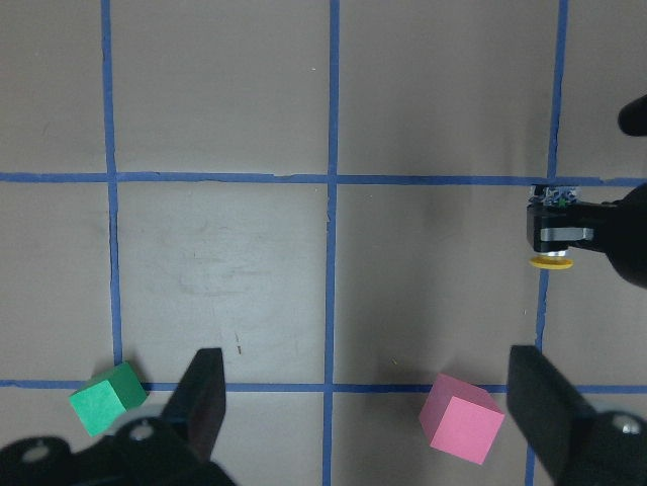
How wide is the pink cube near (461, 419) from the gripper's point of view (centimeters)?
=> Around 7.9 cm, I'd say.
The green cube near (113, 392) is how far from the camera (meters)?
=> Roughly 0.482 m.
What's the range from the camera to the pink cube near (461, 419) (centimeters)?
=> That's 48.0 cm.
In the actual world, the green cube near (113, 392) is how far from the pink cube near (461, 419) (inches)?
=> The distance is about 14.0 in.
